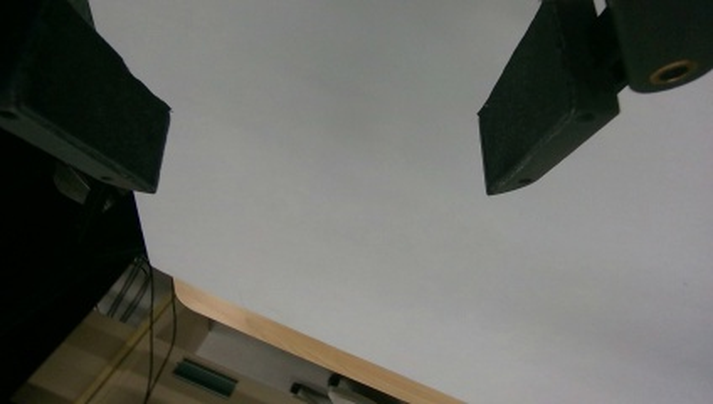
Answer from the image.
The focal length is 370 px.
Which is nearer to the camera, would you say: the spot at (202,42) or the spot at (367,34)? The spot at (367,34)
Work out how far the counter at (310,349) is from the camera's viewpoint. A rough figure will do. 39 centimeters
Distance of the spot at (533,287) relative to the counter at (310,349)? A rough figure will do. 25 centimeters
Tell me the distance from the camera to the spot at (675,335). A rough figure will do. 22 centimeters
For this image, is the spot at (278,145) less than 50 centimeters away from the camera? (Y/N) Y
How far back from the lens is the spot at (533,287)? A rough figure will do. 23 centimeters
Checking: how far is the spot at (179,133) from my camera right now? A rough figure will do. 23 centimeters
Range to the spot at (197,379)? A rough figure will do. 109 centimeters
